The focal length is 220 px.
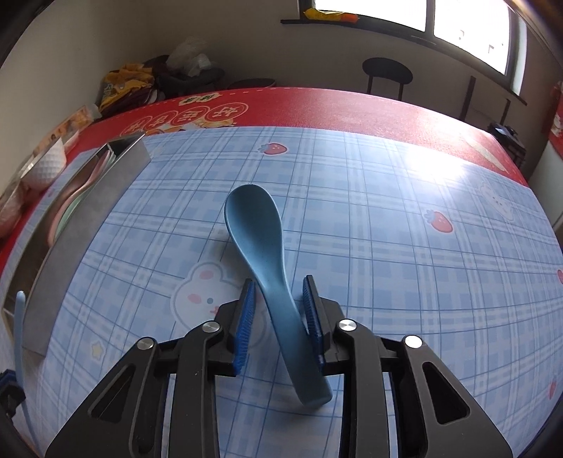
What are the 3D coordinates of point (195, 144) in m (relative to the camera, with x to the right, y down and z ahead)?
(-0.105, -0.114, 0.246)

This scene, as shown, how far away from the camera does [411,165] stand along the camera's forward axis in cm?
20.0

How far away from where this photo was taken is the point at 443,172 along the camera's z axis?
0.192 m

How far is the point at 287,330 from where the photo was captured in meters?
0.094

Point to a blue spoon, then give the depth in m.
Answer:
(261, 247), 0.132 m

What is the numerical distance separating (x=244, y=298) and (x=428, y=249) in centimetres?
13.8

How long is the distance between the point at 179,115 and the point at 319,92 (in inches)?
10.49

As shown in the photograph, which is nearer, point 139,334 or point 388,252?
point 139,334

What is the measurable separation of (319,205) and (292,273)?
6.3 centimetres

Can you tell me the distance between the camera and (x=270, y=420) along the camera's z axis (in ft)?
0.271

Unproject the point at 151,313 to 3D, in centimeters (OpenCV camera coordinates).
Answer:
(-8.5, 5.3, 12.2)

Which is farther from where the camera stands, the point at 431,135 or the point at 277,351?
the point at 431,135

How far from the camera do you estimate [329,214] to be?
0.533 ft

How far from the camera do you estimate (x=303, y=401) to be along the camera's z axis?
7.8 cm

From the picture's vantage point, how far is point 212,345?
68 mm

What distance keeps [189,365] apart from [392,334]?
0.359 ft

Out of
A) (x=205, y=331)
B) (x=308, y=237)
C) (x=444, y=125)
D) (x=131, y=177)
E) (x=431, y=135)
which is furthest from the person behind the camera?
(x=444, y=125)

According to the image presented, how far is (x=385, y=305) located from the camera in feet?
0.383
